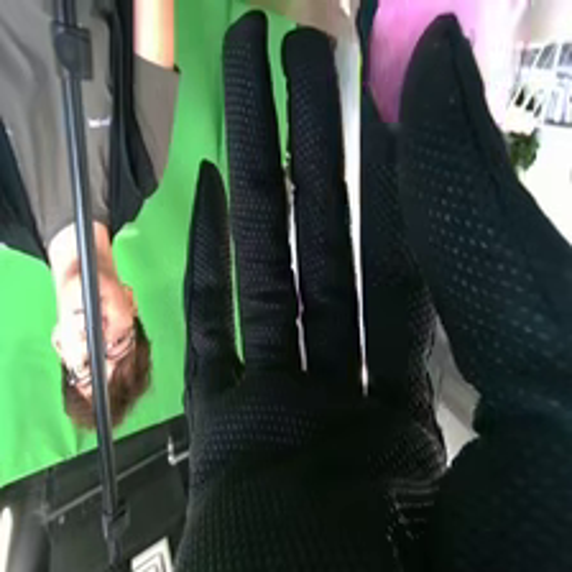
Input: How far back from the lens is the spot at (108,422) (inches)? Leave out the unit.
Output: 21.2
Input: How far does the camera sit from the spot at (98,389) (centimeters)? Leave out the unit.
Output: 50.7
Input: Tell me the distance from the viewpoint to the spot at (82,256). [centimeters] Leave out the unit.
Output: 44.4
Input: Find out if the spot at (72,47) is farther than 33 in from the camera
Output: No
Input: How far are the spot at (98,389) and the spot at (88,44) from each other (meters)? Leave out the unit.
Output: 0.318
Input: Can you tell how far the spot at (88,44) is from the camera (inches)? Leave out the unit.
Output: 15.5
